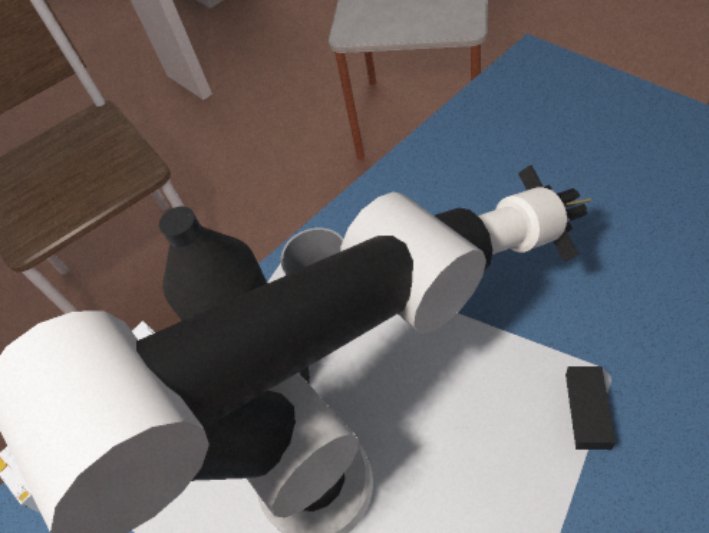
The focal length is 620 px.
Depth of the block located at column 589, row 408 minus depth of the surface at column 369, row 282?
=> 0.166 m
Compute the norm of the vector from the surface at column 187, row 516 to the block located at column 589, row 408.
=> 0.444 m
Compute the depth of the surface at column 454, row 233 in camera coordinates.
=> 0.553 m
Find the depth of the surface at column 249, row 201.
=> 2.057 m
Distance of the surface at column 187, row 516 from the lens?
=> 0.675 m
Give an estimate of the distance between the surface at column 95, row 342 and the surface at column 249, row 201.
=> 1.731 m
